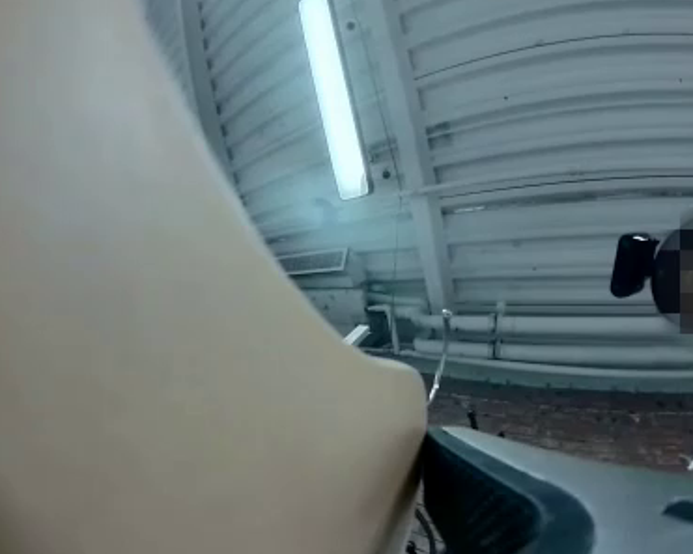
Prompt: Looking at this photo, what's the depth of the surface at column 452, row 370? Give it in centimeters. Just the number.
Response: 170.4

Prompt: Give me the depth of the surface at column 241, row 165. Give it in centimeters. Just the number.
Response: 266.1

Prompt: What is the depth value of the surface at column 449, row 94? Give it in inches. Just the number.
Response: 55.3

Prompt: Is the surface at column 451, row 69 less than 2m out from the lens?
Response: yes

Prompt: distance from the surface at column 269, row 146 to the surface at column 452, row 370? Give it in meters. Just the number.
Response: 2.320

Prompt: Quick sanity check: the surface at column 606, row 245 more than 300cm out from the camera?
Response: no

